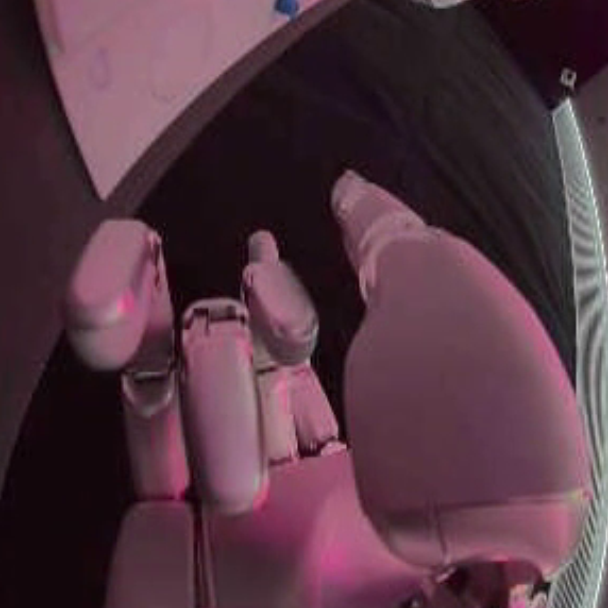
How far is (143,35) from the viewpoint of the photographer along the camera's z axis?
130 millimetres

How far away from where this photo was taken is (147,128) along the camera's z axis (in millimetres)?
196

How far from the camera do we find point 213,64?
22.4 centimetres

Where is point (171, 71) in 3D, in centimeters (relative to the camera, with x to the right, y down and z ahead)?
(-10.6, -13.8, 17.8)

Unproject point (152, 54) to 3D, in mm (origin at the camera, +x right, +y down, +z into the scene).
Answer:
(-106, -129, 149)

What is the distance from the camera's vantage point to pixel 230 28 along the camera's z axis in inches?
8.19

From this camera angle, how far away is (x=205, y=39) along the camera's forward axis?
18.8 centimetres

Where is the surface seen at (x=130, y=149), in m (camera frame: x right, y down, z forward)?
(-0.139, -0.093, 0.191)

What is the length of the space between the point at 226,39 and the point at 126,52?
0.391 feet

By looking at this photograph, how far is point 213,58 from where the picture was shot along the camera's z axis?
0.715ft

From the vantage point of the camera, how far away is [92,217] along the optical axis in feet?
0.667

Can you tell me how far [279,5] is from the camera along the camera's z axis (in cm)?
23.6

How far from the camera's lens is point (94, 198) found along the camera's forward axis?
195 mm
